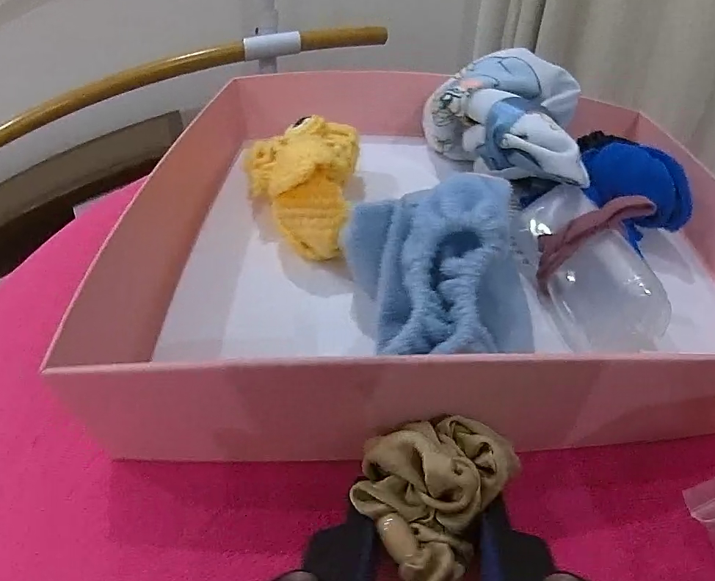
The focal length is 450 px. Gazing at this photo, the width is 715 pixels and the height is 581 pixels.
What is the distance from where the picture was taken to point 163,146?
3.664 ft

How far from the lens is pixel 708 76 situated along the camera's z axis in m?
0.72

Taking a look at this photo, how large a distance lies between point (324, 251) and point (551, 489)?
13.1 centimetres

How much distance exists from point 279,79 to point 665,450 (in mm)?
303

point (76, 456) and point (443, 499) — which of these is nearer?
point (443, 499)

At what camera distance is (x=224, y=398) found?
4.64 inches

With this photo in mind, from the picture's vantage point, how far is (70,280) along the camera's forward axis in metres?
0.21

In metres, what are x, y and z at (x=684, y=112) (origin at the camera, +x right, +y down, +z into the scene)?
(0.710, -0.444, 0.808)

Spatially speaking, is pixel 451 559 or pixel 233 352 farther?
pixel 233 352

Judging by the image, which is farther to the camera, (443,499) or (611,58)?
(611,58)

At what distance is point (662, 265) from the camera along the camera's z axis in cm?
22.3

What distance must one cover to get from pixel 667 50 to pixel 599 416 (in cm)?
103.0

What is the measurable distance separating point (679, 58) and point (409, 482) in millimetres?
1089

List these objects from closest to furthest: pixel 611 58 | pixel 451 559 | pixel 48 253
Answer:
pixel 451 559 → pixel 48 253 → pixel 611 58

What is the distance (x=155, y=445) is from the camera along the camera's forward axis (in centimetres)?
13.5

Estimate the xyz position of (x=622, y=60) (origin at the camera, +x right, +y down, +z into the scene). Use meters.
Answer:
(0.634, -0.618, 0.939)

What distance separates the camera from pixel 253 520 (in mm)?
128

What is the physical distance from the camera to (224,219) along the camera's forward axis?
23.7 cm

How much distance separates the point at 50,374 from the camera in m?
0.11

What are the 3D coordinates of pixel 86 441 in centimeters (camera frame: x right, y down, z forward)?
(-10.3, 5.1, 14.6)

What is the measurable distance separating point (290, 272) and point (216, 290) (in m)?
0.03

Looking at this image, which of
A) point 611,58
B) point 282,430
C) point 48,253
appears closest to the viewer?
point 282,430

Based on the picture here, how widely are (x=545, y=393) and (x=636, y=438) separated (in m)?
0.06
